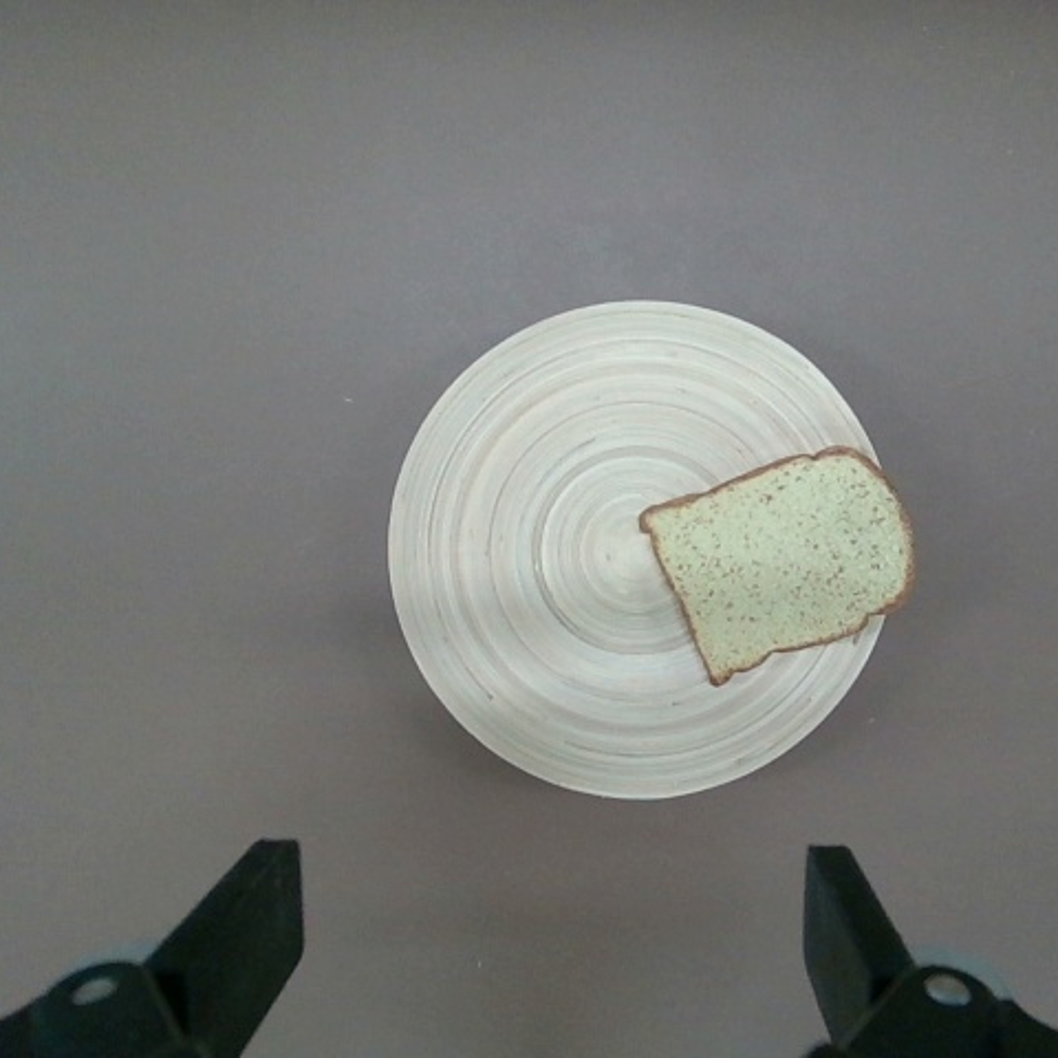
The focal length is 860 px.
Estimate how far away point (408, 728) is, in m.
0.560
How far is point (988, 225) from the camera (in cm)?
51.4
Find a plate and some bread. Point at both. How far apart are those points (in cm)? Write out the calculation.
Plate: at (543, 622), depth ~ 53.8 cm
Bread: at (783, 560), depth ~ 49.9 cm
Gap in the image plane ~ 14.9 cm
Depth gap = 53.8 - 49.9 = 3.9 cm
Distance = sqrt(gap in the image plane**2 + depth gap**2) = sqrt(14.9**2 + 3.9**2) = 15.4 cm
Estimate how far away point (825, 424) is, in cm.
49.8
